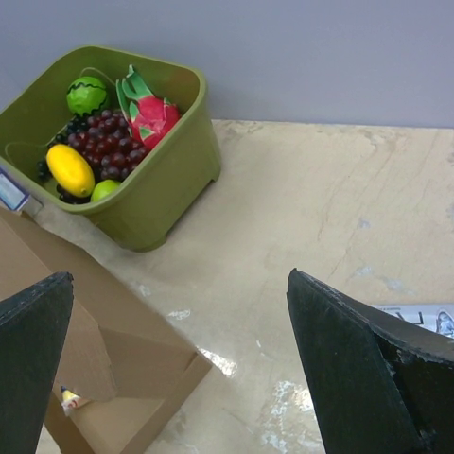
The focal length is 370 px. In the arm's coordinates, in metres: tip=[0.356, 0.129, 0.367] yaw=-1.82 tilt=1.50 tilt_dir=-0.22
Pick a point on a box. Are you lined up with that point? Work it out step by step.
Box: at (127, 359)
Where the gripper would land, going straight down: (290, 416)
Gap right in the image ≈ -0.116 m
Gap up in the image ≈ 0.027 m
Image right, in the arm's axes = (cos(yaw), sin(yaw)) = (cos(-1.82), sin(-1.82)) = (-0.247, -0.969)
Image up, in the arm's axes = (-sin(yaw), cos(yaw)) = (0.969, -0.247)
Move = gap right × image right + gap up × image up = -0.116 × (-0.247, -0.969) + 0.027 × (0.969, -0.247) = (0.055, 0.106) m
Goal = tip + move = (0.356, 0.129) + (0.055, 0.106) = (0.411, 0.235) m
Length of the move = √(0.055² + 0.106²) = 0.119 m
Lined up (within 0.02 m)? 0.119 ≥ 0.02, so no
